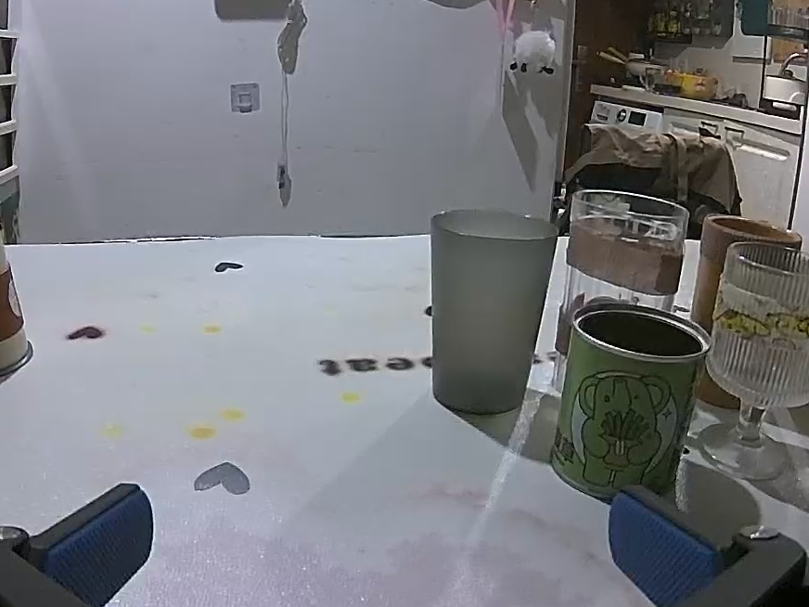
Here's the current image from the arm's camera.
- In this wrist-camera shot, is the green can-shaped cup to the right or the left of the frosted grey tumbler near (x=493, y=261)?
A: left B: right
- B
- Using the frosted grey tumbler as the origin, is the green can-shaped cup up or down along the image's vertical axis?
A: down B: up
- A
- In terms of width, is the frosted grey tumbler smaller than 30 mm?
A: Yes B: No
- B
